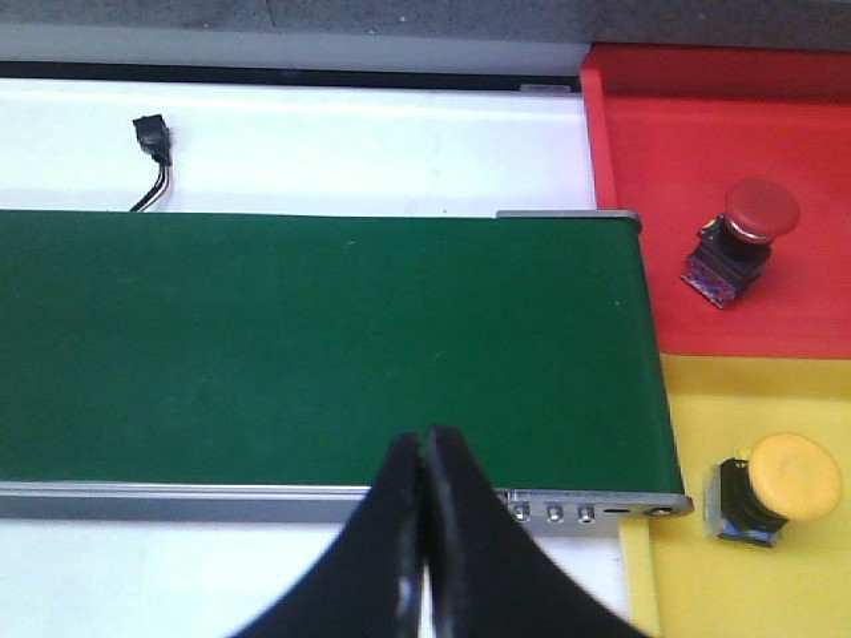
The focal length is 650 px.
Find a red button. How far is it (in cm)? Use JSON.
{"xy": [763, 212], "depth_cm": 34.9}
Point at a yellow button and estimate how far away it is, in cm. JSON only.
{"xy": [795, 479], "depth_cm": 27.7}
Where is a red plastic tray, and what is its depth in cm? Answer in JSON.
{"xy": [686, 122], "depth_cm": 48.7}
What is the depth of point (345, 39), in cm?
47.6
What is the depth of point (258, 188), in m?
0.457
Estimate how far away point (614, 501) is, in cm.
28.4
